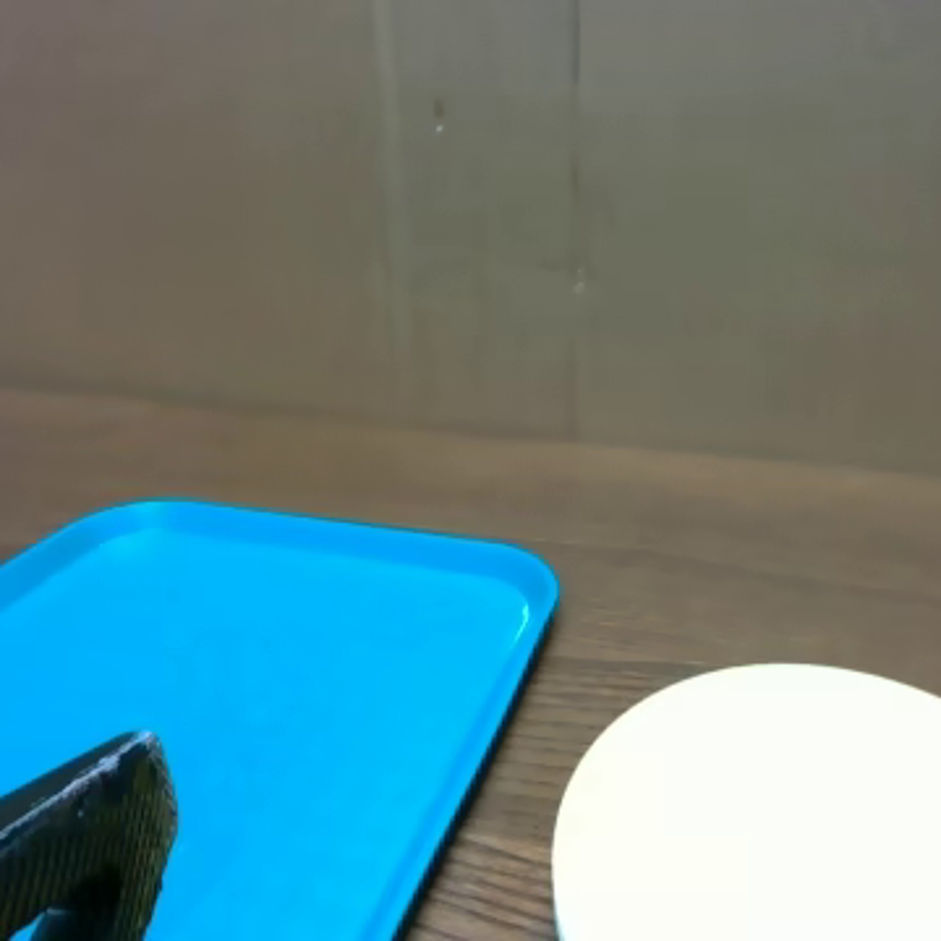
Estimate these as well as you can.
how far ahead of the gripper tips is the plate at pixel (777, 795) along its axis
~17.2 cm
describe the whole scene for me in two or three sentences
a bright blue tray with rounded corners lies empty, as far as can be seen, on a brown wood-grain surface, next to a plain round white object. behind them is a dull grey-brown wall or panel with a few vertical seams. part of a dark, ridged gripper finger shows at the lower left.
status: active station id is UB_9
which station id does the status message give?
UB_9
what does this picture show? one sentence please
a blue tray and a round white object sit on a brown wood-look table, with a dark gripper finger poking in at the lower left.
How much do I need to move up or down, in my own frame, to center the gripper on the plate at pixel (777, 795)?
down by 17.8 cm
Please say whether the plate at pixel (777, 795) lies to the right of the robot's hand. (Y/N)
Y
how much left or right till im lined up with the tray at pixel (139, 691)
left by 20.0 cm
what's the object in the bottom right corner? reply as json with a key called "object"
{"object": "round white item, possibly a plate or lid"}
